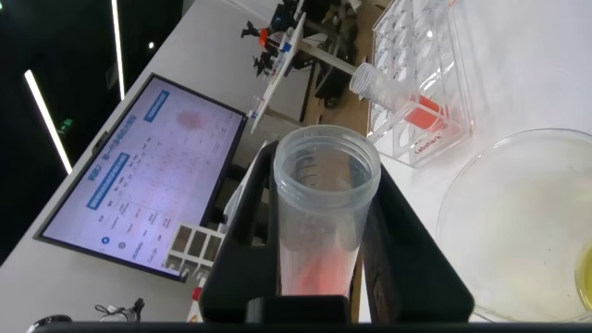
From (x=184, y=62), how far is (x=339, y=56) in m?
2.025

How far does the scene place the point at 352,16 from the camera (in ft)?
12.619

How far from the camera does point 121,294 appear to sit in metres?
2.568

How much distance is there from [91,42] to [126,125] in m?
2.035

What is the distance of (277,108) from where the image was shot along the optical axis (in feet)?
14.329

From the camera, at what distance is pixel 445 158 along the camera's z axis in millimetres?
315

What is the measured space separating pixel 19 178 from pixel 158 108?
7.332ft

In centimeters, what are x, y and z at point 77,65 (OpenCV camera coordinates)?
(-286.7, -134.6, 396.4)

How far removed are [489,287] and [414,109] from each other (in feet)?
0.554

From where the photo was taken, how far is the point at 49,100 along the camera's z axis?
12.347 feet

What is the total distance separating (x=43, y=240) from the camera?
7.429 feet

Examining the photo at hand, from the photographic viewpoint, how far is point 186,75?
3767mm

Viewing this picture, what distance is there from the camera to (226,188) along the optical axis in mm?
3310

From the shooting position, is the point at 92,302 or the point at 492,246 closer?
the point at 492,246

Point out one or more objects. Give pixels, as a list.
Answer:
- tube (326, 208)

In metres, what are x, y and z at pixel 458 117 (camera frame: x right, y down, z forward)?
(0.180, -0.052, 0.319)

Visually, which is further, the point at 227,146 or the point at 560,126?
the point at 227,146

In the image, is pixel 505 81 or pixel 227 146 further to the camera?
pixel 227 146
